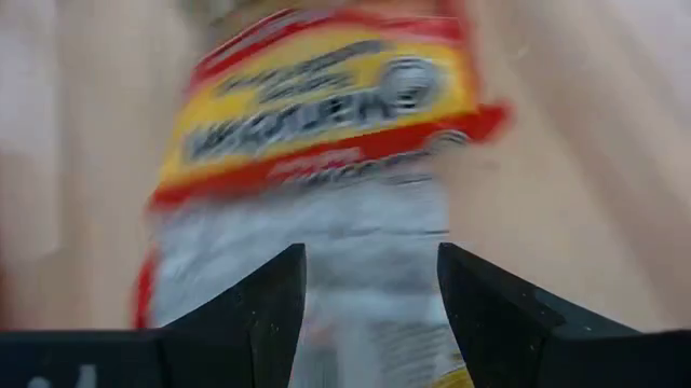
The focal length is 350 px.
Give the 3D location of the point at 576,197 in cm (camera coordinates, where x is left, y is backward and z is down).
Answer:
(-10.0, -15.1, 0.1)

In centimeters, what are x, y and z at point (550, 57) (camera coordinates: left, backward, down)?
(-10.3, -17.3, -6.9)

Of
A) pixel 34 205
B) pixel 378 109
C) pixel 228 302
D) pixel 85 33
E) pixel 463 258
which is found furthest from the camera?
pixel 85 33

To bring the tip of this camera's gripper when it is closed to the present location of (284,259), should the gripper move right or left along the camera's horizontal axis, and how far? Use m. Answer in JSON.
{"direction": "left", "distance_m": 0.026}

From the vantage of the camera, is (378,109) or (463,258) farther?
(378,109)

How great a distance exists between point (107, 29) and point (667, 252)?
334mm

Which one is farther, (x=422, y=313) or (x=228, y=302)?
(x=422, y=313)

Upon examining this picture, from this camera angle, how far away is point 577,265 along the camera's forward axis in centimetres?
14.2

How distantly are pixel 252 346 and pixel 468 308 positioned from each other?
0.171 feet

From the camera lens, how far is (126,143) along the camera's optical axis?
0.20m

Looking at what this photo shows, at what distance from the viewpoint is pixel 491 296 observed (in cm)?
7.4

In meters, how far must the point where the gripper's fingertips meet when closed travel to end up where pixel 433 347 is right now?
0.05

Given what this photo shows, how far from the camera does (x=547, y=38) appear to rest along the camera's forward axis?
0.18 m

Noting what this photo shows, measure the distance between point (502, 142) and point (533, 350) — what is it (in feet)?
0.40

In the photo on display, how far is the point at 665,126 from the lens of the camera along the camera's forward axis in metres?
0.15

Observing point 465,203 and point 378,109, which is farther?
point 465,203

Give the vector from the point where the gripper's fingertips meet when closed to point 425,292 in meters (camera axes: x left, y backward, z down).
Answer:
(-0.023, -0.032, 0.020)

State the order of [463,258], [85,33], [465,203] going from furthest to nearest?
[85,33] → [465,203] → [463,258]

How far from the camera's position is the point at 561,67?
0.17m

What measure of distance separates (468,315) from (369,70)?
0.10 m

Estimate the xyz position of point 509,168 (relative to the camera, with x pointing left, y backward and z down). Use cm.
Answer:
(-7.5, -15.9, -1.3)

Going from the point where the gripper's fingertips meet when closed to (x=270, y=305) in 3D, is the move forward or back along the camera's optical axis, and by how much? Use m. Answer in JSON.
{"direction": "back", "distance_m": 0.040}

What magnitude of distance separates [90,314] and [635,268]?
0.803ft

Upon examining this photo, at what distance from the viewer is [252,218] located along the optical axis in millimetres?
151

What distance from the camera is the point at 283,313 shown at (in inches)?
3.10

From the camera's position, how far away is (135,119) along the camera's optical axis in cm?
20.6
